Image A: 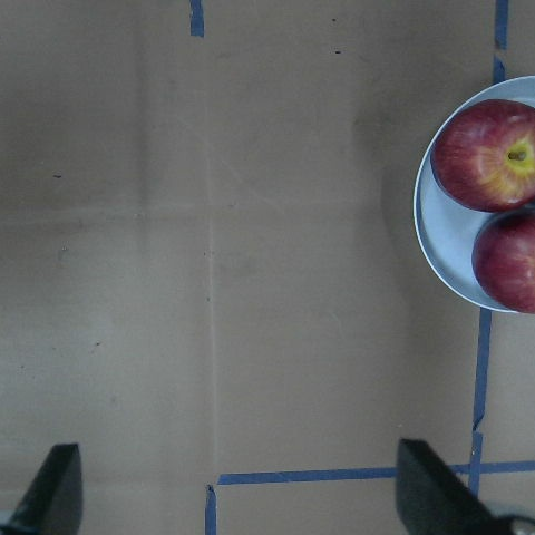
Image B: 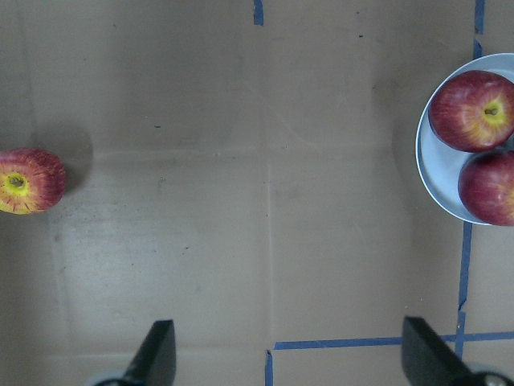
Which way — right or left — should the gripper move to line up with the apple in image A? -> right
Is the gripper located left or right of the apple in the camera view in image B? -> right
